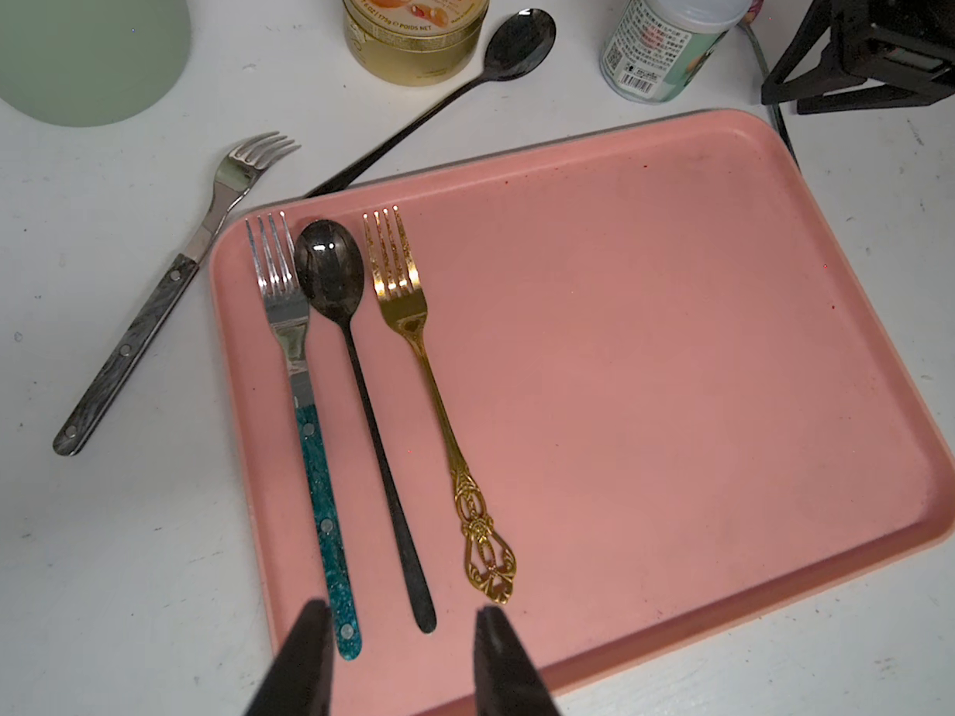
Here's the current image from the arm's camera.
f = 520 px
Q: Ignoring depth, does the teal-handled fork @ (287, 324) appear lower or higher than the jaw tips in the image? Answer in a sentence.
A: In the image, the teal-handled fork @ (287, 324) appears higher than the jaw tips.
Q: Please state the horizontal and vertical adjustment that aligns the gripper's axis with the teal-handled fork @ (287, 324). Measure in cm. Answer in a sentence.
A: The in-plane displacement from the gripper axis to the teal-handled fork @ (287, 324) amounts to 6.7 centimeters left and 4.1 centimeters down.
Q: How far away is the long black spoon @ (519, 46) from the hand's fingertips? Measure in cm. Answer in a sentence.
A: The distance separating the long black spoon @ (519, 46) from the fingertips is 35.2 centimeters.
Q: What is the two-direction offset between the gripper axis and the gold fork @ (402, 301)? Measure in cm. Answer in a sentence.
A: The in-plane displacement from the gripper axis to the gold fork @ (402, 301) amounts to 0.3 centimeters left and 3.6 centimeters down.
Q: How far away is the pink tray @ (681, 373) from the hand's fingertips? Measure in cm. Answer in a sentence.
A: The distance separating the pink tray @ (681, 373) from the fingertips is 26.7 centimeters.
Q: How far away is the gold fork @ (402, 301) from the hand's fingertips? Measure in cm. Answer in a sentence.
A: The distance separating the gold fork @ (402, 301) from the fingertips is 21.8 centimeters.
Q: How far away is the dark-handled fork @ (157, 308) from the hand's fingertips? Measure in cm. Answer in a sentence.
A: The distance separating the dark-handled fork @ (157, 308) from the fingertips is 24.3 centimeters.
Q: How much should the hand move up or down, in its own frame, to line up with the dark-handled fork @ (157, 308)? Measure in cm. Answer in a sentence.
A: The up/down move of the end effector in its own frame that lines it up with the dark-handled fork @ (157, 308) is 3.2 centimeters down.
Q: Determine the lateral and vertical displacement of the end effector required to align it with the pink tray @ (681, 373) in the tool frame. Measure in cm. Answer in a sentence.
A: To center the pink tray @ (681, 373) on the tool axis, the gripper moves 16.1 centimeters right and 7.3 centimeters down.
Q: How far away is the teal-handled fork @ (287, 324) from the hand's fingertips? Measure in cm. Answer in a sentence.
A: The distance separating the teal-handled fork @ (287, 324) from the fingertips is 21.3 centimeters.
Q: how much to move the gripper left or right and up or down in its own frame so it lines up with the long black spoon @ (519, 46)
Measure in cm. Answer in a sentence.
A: The sideways and vertical offset from the gripper's axis to the long black spoon @ (519, 46) is 7.5 centimeters right and 8.8 centimeters up.
